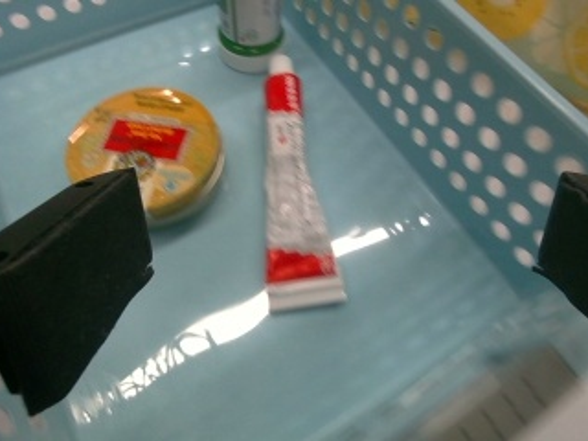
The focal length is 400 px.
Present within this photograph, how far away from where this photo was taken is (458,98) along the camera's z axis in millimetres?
162

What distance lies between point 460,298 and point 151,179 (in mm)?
150

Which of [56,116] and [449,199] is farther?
[56,116]

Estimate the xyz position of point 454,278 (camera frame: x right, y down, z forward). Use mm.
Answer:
(76, 27, 183)

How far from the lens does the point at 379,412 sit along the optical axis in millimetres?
161

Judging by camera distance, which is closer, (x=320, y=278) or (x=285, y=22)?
(x=320, y=278)

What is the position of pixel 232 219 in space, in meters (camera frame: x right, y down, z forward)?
(-0.030, 0.000, 0.199)

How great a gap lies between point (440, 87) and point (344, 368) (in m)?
0.128

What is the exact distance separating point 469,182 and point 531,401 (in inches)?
3.84

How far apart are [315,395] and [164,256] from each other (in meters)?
0.093

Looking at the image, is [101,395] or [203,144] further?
[203,144]

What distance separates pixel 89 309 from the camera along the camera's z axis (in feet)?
0.234

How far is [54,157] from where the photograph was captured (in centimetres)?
21.6

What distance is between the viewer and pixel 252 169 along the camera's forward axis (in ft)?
0.694

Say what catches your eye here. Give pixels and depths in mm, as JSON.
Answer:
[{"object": "green-capped bottle", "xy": [250, 32], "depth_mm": 219}, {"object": "round yellow tin", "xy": [149, 153], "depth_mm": 187}, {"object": "basket", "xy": [480, 138], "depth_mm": 161}]

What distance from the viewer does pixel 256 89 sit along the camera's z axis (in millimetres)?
237

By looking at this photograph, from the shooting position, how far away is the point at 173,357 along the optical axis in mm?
170

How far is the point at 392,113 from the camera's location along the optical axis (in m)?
0.205
